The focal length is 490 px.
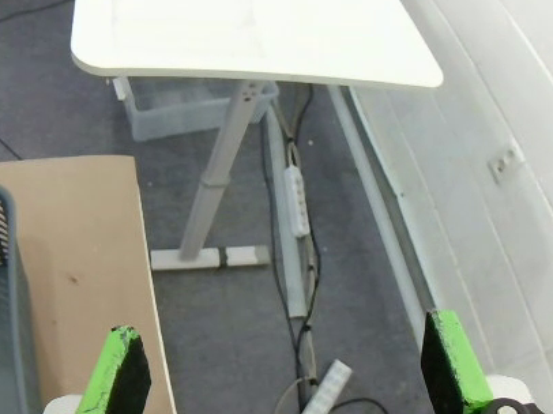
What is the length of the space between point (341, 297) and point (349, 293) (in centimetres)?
3.4

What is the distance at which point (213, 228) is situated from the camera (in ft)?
5.144

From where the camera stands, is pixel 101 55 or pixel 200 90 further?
pixel 200 90

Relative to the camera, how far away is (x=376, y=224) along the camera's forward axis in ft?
5.741

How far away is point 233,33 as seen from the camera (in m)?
0.695

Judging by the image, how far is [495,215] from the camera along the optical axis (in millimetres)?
1314

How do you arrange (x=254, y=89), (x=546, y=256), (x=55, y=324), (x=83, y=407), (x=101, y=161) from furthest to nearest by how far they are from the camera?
(x=546, y=256)
(x=254, y=89)
(x=101, y=161)
(x=55, y=324)
(x=83, y=407)

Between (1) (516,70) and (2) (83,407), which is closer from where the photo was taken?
(2) (83,407)

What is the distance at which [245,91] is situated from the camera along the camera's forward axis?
838 millimetres

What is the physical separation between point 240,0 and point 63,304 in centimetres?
54.6

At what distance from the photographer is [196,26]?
683 mm

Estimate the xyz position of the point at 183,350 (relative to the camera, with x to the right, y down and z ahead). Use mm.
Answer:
(-266, 403, 1343)

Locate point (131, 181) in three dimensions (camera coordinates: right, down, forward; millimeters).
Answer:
(-154, -27, 509)

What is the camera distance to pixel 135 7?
0.673m

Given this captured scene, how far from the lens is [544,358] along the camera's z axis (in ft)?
3.772

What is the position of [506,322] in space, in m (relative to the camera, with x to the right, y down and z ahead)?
(0.655, 0.327, 1.286)

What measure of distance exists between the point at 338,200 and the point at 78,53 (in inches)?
49.96

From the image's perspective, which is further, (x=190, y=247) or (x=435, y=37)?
(x=435, y=37)

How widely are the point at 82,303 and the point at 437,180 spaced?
1.320 metres

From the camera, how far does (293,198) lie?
1630mm

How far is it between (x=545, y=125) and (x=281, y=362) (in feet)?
3.217

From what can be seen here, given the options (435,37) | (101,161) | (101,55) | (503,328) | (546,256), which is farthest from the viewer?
(435,37)

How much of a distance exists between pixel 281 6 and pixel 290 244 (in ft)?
3.065
